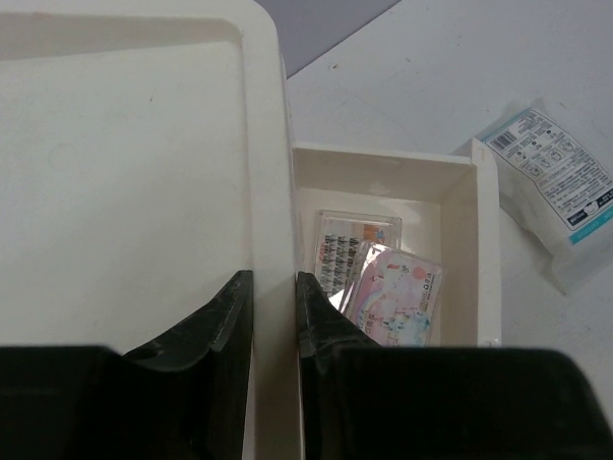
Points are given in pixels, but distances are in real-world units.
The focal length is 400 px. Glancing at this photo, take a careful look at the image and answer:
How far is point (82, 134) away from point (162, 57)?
0.164ft

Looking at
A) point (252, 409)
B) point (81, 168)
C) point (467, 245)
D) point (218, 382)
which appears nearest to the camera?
point (218, 382)

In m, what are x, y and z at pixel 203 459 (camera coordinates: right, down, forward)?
(-0.018, 0.040, 0.067)

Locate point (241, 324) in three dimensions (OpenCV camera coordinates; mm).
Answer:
(-15, 22, 93)

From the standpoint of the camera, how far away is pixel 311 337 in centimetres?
8.5

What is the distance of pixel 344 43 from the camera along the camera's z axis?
18.07 inches

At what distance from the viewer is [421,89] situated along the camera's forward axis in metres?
0.436

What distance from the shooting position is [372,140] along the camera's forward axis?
0.424 metres

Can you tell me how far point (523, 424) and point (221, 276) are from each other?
137 millimetres

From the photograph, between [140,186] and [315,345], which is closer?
[315,345]

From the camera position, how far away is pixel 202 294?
15.5cm

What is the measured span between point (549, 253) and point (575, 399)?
404 mm

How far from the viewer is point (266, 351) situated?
0.446 feet

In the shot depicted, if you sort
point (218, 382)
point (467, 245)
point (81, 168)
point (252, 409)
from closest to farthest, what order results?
point (218, 382), point (252, 409), point (81, 168), point (467, 245)

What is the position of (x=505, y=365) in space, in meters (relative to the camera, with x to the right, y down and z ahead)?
(0.016, 0.011, 0.033)

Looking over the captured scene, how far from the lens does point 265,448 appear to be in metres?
0.130

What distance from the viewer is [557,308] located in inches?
14.40

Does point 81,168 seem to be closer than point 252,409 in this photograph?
No

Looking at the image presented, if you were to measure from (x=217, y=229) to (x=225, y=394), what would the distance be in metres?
0.096

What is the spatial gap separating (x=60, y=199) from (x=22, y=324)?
51 millimetres

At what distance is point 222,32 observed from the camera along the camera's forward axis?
7.06 inches

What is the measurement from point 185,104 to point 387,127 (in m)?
0.293

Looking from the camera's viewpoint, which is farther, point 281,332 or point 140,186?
point 140,186
